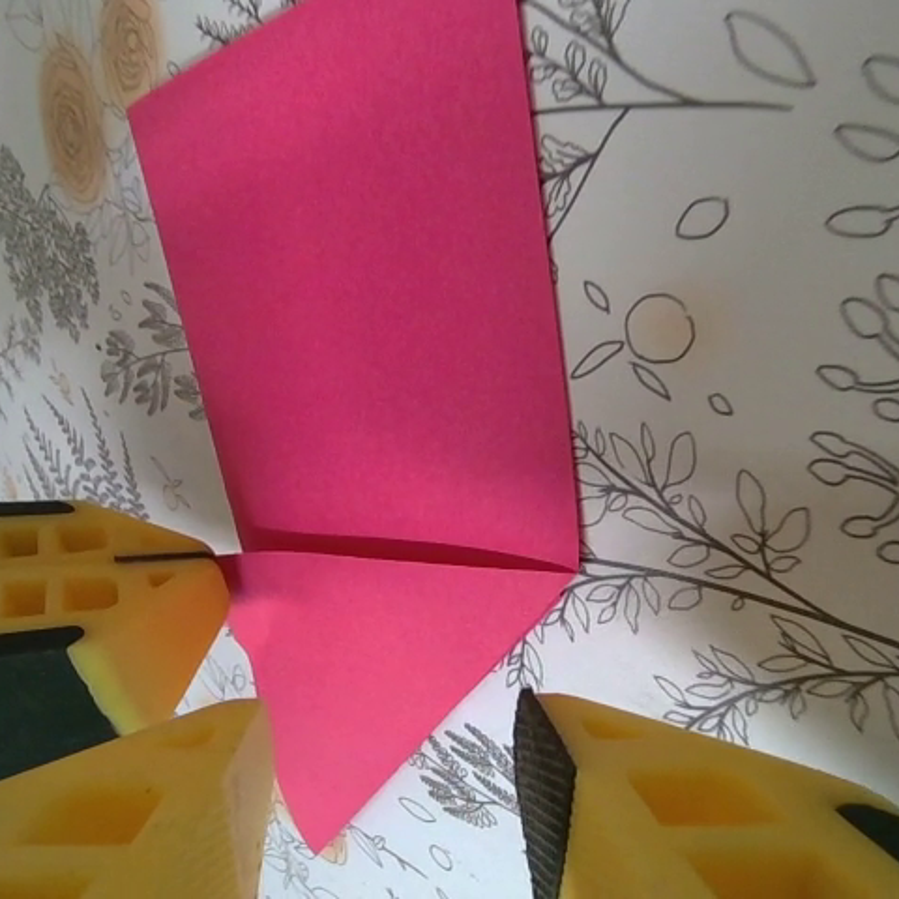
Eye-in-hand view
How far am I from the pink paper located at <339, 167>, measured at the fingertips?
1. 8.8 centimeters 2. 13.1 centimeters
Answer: 1
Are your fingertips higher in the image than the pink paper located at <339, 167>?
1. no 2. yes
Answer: 1
